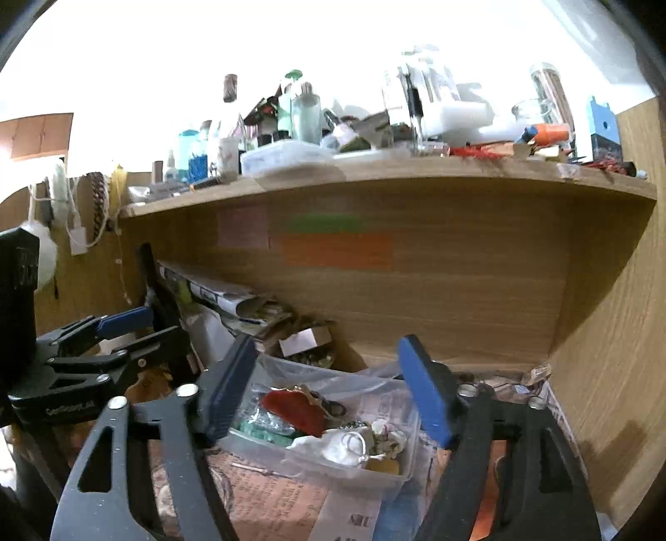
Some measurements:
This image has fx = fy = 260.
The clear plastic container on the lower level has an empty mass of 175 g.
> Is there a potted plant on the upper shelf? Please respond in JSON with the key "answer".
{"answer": "no"}
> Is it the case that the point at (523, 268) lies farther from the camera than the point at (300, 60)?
nope
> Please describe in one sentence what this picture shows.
The picture shows a wooden shelf unit cluttered with bottles and small items on its upper shelf and a clear plastic container of assorted objects below, with black and blue gripper fingers in the foreground.
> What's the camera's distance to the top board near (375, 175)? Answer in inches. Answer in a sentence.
The estimated depth of the top board near (375, 175) from the camera is 7.1 inches.
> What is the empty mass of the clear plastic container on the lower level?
The empty mass of the clear plastic container is 175 g.
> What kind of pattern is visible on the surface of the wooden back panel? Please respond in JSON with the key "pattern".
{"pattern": "wood grain"}
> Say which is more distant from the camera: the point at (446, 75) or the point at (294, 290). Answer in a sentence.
Ranking the point at (446, 75) and the point at (294, 290) by depth, the farther comes out as the point at (294, 290).
